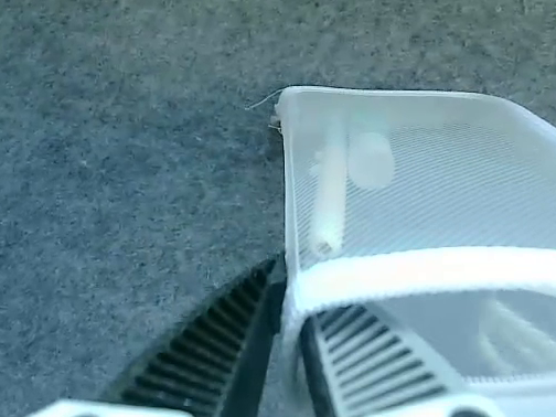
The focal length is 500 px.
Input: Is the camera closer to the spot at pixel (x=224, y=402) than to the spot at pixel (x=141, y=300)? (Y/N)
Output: Y.
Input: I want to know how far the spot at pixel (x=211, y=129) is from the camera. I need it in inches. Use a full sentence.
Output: In camera coordinates, the spot at pixel (x=211, y=129) has a depth of 11.9 inches.
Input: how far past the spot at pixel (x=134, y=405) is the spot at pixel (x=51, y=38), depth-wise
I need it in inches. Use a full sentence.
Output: The range offset of the spot at pixel (x=51, y=38) beyond the spot at pixel (x=134, y=405) is 9.6 inches.
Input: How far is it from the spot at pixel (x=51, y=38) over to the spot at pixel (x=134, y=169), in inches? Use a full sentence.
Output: As the crow flies, the spot at pixel (x=51, y=38) to the spot at pixel (x=134, y=169) is 4.3 inches.
